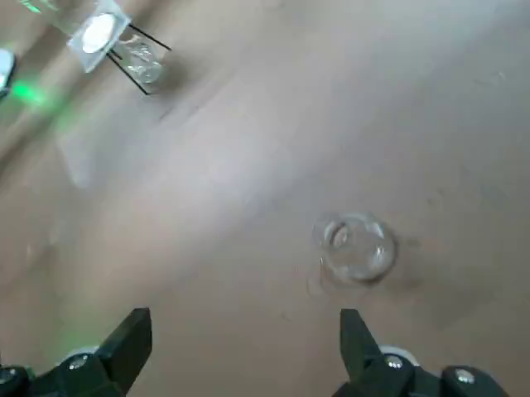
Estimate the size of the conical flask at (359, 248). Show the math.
Actual size: about 10.2 cm
Edge pixels: (319, 250), (396, 247)
Size in the image = sqrt((396 - 319)^2 + (250 - 247)^2) = 77 px
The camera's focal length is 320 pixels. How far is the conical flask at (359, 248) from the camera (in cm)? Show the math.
Distance = focal length * actual size / size in the image = 320 * 10.2 / 77 = 42.4 cm
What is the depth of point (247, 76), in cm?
58.8
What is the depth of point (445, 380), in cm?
9.1
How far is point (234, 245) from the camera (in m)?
0.515
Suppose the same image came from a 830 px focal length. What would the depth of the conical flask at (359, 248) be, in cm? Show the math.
Distance = focal length * actual size / size in the image = 830 * 10.2 / 77 = 109.9 cm
